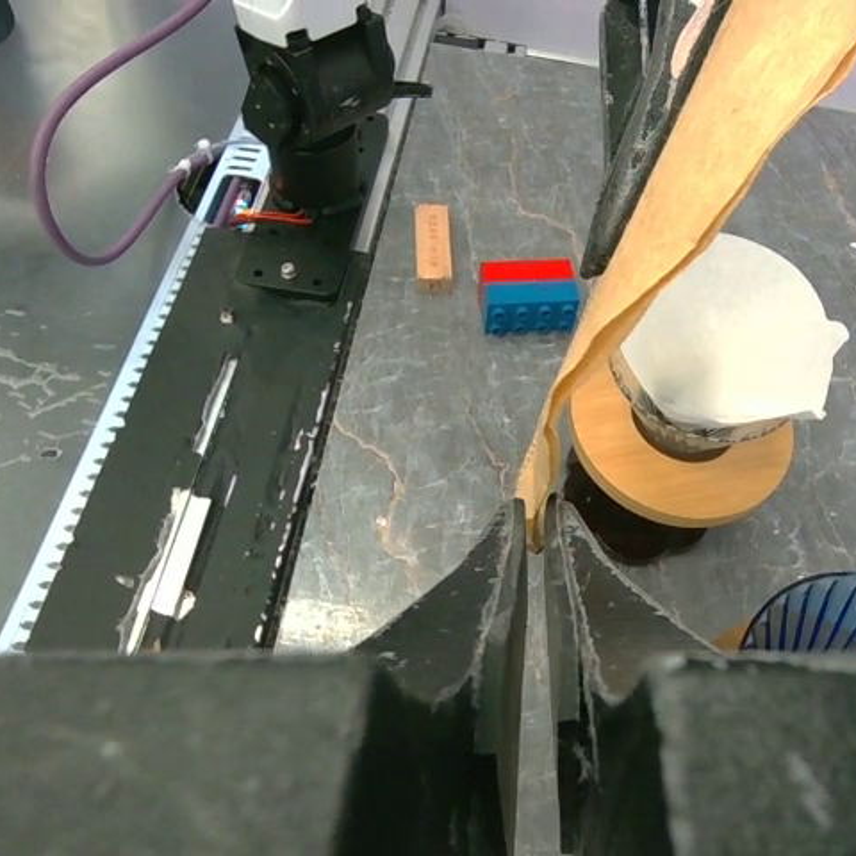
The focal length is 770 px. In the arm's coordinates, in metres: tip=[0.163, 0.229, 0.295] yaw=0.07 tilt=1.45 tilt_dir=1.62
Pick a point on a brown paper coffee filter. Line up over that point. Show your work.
Brown paper coffee filter: at (785, 45)
Where the gripper would land: (453, 764)
Error right in the picture ≈ 0.022 m
Error up in the picture ≈ 0.032 m
Picture right, in the arm's axes = (cos(yaw), sin(yaw)) = (cos(0.07), sin(0.07)) = (0.998, 0.070)
Picture up, in the arm's axes = (-sin(yaw), cos(yaw)) = (-0.070, 0.998)
Move = error right × picture right + error up × picture up = 0.022 × (0.998, 0.070) + 0.032 × (-0.070, 0.998) = (0.020, 0.033) m
Target = tip + move = (0.163, 0.229) + (0.020, 0.033) = (0.183, 0.262) m
Distance to move = √(0.020² + 0.033²) = 0.039 m
Lined up before moving (within 0.02 m)? 0.039 ≥ 0.02, so no
